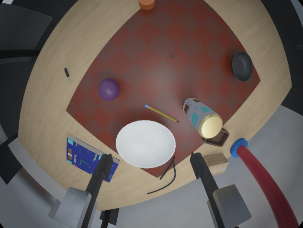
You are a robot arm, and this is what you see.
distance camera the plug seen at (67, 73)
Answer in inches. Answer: The camera is 10.8 inches from the plug seen at (67, 73).
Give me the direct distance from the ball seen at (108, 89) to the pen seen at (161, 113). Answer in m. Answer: They're about 0.154 metres apart.
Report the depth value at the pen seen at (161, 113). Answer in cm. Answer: 32.0 centimetres, roughly.
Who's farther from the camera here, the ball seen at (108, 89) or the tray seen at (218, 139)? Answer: The tray lies farther out.
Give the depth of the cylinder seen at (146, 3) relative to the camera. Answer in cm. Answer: About 19.3 centimetres.
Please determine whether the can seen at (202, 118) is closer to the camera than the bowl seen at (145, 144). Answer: Yes.
